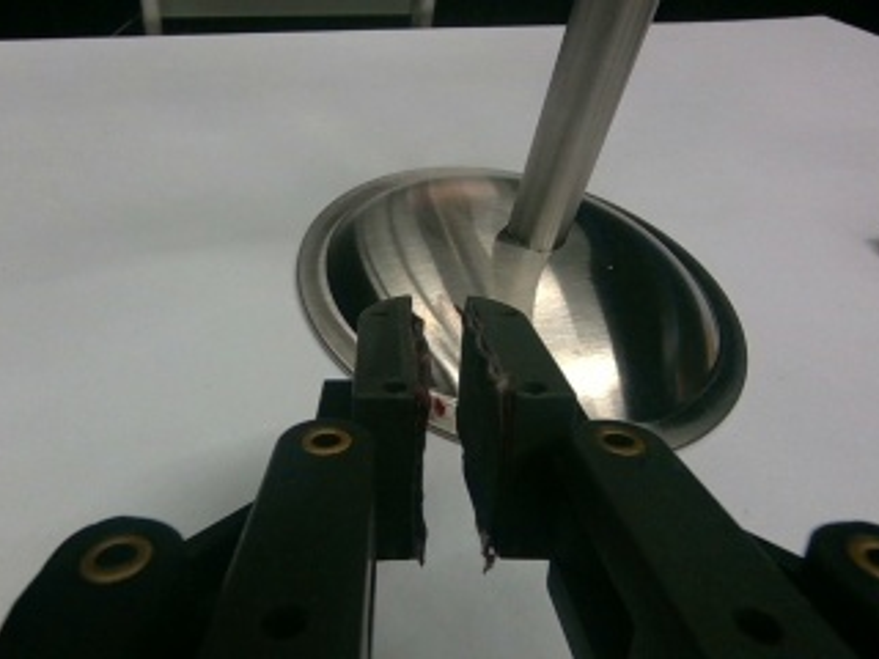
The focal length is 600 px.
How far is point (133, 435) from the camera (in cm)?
14.0
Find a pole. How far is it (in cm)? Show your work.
Position in the image: (575, 124)
Edges: (544, 107), (606, 131)
Span in the image = √((606 − 544)² + (131 − 107)²) = 66 px
True span ≈ 1.7 cm
Distance = focal length × true span / span in the image = 600 × 1.7 / 66 = 15.5 cm
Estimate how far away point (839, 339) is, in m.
0.197
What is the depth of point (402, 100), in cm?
30.2
